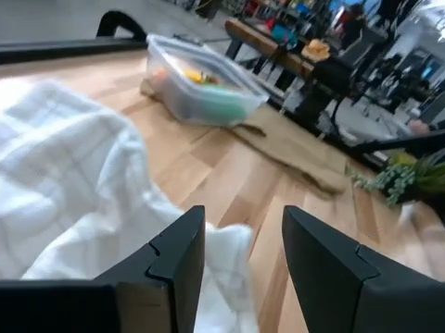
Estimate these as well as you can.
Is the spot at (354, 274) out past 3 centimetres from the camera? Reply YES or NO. YES
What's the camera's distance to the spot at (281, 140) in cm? About 56.9 centimetres
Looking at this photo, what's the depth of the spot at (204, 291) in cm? About 21.4 centimetres
